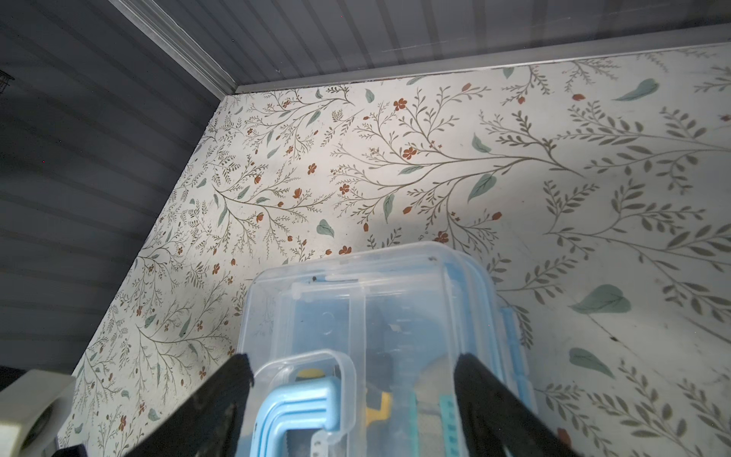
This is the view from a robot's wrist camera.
When point x=138, y=126 and point x=87, y=416 are compared by camera distance, the farther is point x=138, y=126.
Of point x=326, y=233 and point x=532, y=252, the one farther from the camera is point x=326, y=233.
Point x=455, y=136 is at a depth of twenty-eight centimetres.
Point x=516, y=282 has a depth from the camera of twenty-one centimetres.
The z-distance from the camera to point x=507, y=220 is twenty-two centimetres.
